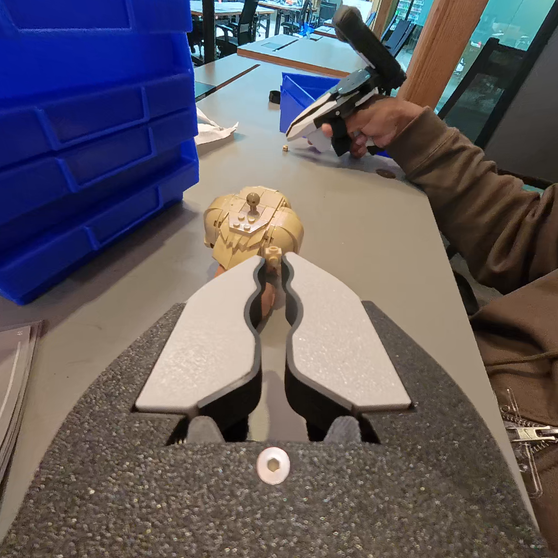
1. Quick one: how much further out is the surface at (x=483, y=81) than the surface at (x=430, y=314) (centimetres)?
97.7
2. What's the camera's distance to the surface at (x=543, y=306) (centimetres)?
26.0
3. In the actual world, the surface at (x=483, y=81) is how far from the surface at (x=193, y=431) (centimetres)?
175.7
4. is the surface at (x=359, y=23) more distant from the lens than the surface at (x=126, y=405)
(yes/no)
yes
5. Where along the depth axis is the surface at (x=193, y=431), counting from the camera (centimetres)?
5.8
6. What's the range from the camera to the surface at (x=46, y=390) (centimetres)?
16.7
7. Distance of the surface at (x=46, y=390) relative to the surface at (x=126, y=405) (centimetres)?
15.4
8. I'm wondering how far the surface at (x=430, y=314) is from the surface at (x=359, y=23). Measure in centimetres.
37.3
